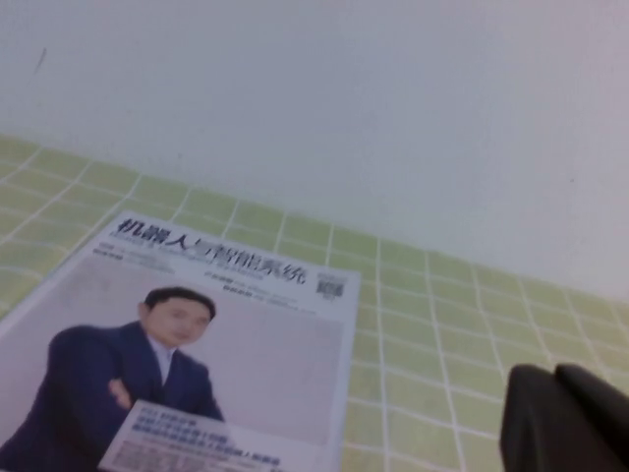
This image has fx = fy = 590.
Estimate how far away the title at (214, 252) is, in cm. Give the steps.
True span ~ 15.4 cm
Endpoints: (118, 225), (305, 278)
Apparent span = sqrt((305 - 118)**2 + (278 - 225)**2) = 194 px
Depth = focal length * true span / apparent span = 590 * 15.4 / 194 = 46.8 cm
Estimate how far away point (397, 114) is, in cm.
52.1
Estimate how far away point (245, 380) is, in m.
0.367
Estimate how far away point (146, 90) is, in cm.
53.3
